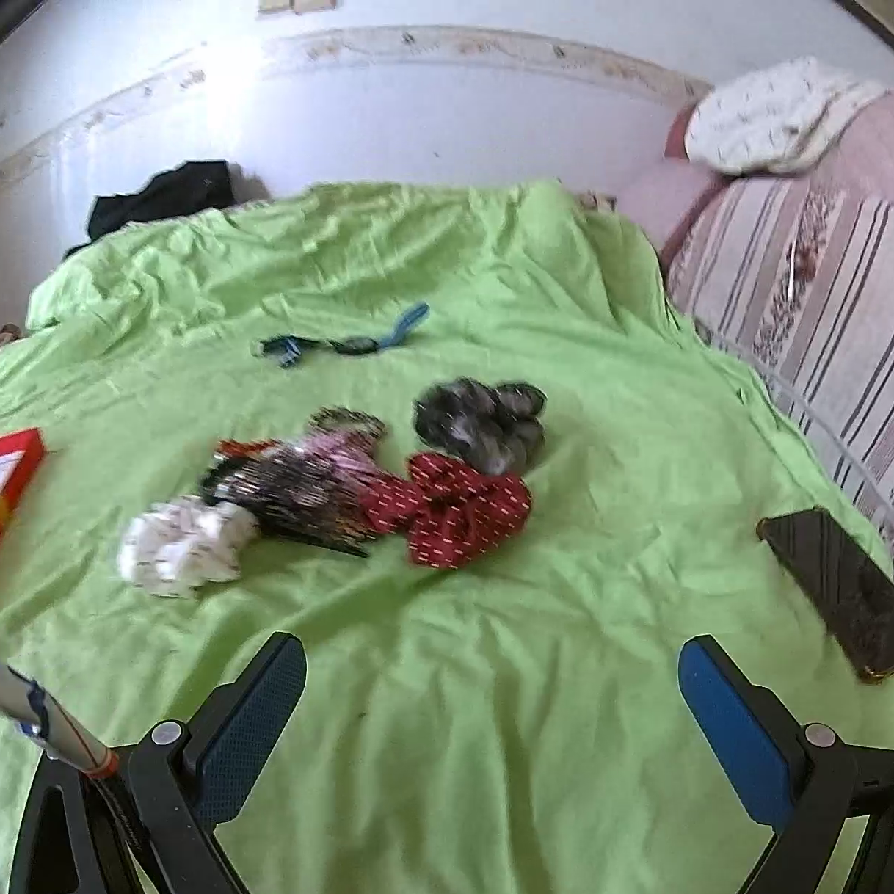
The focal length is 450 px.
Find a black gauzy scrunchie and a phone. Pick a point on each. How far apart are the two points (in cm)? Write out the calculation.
Black gauzy scrunchie: at (490, 429), depth ≈ 29.9 cm
Phone: at (808, 538), depth ≈ 28.2 cm
Offset in the image plane ≈ 25.4 cm
Depth offset = 29.9 - 28.2 = 1.7 cm
Distance = √(offset in the image plane² + depth offset²) = √(25.4² + 1.7²) = 25.5 cm
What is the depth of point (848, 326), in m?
0.304
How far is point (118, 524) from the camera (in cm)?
24.5
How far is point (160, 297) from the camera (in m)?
0.490
